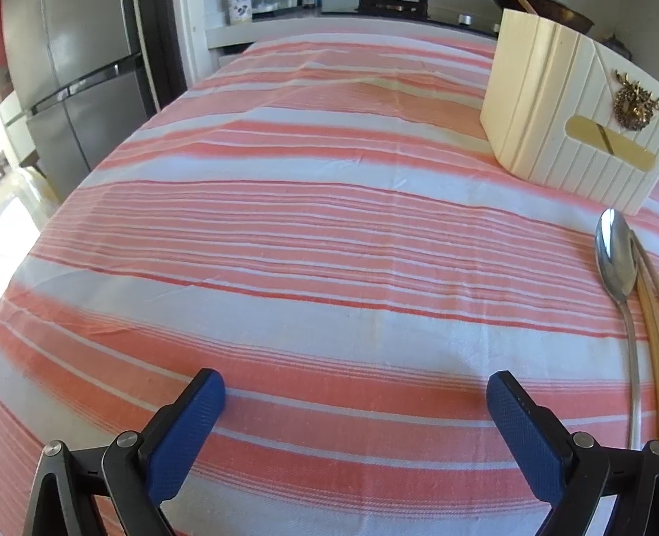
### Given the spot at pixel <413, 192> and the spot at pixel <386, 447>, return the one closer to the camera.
spot at pixel <386, 447>

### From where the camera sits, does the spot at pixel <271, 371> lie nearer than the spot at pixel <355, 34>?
Yes

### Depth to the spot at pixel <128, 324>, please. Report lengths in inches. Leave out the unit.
5.0

